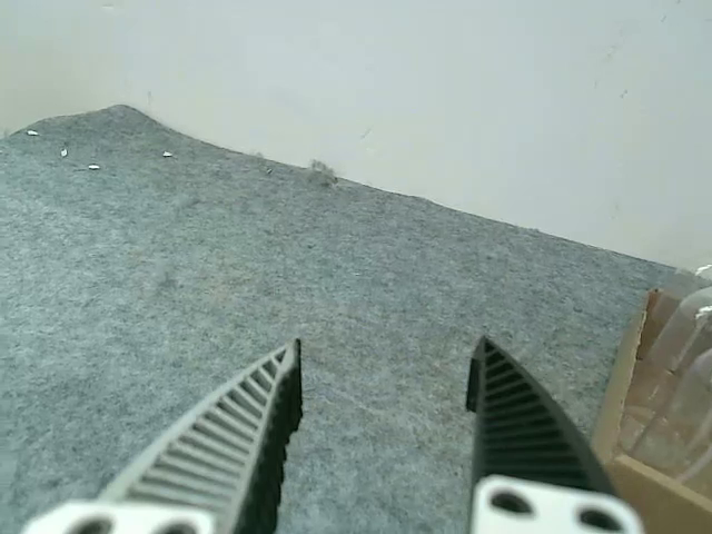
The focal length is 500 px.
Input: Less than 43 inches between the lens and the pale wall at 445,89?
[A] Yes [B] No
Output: [A]
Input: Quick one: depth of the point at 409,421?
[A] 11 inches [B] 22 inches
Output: [A]
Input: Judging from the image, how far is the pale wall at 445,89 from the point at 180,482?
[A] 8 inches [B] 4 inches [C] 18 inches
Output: [C]
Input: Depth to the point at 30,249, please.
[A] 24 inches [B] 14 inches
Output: [B]
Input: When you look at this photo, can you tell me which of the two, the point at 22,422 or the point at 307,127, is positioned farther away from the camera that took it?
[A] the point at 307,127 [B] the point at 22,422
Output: [A]
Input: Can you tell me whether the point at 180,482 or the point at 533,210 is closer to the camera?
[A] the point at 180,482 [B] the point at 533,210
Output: [A]
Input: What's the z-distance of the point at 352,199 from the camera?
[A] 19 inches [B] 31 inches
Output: [A]
